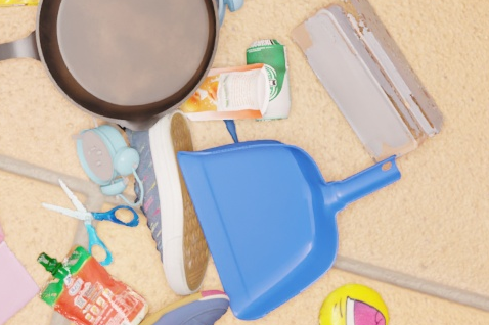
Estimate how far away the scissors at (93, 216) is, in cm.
120.1
